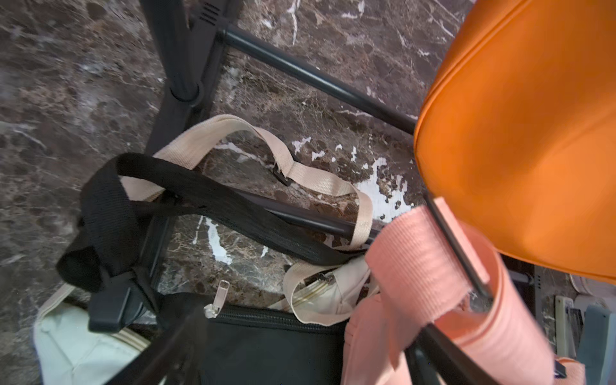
in the cam frame, jaws up or down toward the cream strap near 189,147
It's up.
Should the TCP slide left or right to align with the cream strap near 189,147?
It's left for the cream strap near 189,147.
How far ahead, along the approach direction, is the cream strap near 189,147 from the gripper fingers?
About 12.0 cm, forward only.
